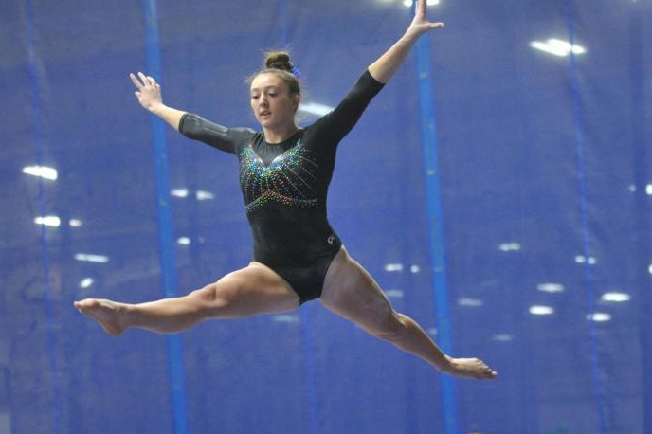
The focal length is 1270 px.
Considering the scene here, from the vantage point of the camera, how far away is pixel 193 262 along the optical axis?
11.0 meters

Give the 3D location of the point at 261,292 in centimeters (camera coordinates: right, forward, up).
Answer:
(-25, 488, -29)

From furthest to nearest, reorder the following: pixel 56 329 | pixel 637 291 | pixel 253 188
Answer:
pixel 56 329 > pixel 637 291 > pixel 253 188

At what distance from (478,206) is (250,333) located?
88.4 inches

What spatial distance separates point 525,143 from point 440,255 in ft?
3.66

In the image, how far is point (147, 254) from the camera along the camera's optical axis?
36.7 feet

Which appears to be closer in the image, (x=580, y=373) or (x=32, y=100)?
(x=580, y=373)

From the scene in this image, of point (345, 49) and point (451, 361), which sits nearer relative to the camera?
point (451, 361)

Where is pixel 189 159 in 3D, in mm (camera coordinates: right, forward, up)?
(-1205, 11131, 505)

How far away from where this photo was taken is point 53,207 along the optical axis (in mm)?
11559

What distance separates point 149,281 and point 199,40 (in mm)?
2184

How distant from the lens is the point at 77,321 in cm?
1141

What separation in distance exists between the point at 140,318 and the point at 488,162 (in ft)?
19.8

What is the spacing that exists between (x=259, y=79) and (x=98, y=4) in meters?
6.94

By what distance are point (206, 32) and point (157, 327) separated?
6928mm

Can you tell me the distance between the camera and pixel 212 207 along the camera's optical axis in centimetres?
1100

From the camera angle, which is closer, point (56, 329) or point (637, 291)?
point (637, 291)

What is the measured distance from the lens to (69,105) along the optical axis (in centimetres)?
1161

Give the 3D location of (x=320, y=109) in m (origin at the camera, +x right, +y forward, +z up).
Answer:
(-0.04, 10.63, 0.90)

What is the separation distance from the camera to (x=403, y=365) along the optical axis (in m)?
10.3

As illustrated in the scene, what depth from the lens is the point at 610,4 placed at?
983cm

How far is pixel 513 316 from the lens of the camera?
9.94 m

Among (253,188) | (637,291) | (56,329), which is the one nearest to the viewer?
(253,188)
